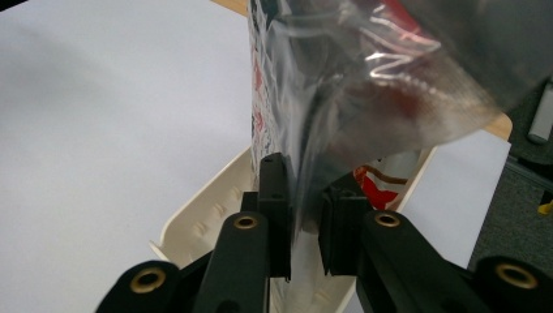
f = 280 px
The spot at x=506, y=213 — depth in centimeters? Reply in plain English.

Somewhere near 107.7 cm.

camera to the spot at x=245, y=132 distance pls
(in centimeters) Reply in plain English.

I'd estimate 35.6 cm.

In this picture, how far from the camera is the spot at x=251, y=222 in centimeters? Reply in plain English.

Roughly 7.1 cm from the viewpoint.

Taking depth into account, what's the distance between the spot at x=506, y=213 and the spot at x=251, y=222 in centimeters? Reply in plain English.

That's roughly 135.7 cm.

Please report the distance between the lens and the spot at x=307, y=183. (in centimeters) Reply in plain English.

Close to 8.4 cm.

